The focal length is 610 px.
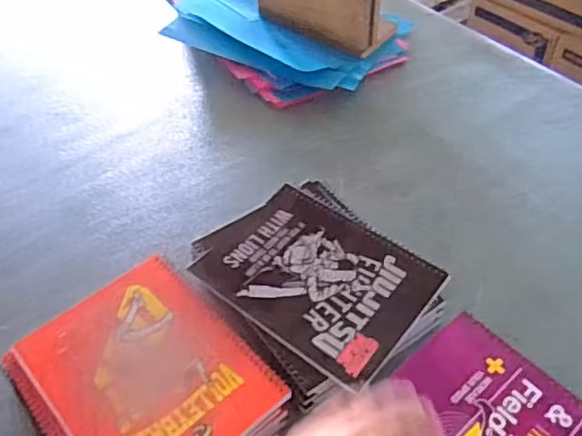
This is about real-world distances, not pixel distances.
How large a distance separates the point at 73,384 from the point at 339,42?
0.602m

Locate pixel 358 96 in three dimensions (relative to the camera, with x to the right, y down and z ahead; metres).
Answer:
(0.092, -0.164, 0.805)

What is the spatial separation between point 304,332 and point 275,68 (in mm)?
445

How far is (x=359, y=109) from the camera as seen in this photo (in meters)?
0.787

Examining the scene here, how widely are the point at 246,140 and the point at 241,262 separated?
232mm

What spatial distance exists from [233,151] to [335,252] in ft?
0.767

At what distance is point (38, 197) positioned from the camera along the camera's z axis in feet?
2.400

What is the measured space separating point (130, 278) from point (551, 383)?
0.383 meters

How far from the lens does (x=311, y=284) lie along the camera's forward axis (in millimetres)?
561

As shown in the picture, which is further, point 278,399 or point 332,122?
point 332,122

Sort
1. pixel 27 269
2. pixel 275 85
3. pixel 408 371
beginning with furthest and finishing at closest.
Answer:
pixel 275 85, pixel 27 269, pixel 408 371

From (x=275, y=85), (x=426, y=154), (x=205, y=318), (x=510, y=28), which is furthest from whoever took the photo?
(x=510, y=28)

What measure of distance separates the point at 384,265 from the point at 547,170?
0.942ft

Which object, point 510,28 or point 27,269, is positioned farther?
point 510,28

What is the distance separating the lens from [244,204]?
2.282 feet

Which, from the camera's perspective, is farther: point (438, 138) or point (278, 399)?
point (438, 138)

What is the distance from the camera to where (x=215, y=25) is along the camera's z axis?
2.976 ft

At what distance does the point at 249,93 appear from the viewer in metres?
0.825

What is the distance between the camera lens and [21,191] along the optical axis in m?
0.741

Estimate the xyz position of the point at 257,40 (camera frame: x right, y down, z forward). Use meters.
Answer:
(-0.048, -0.267, 0.897)

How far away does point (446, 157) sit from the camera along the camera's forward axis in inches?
28.86

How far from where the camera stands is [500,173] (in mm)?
716

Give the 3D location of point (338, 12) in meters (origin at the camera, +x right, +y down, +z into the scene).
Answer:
(0.068, -0.292, 0.842)
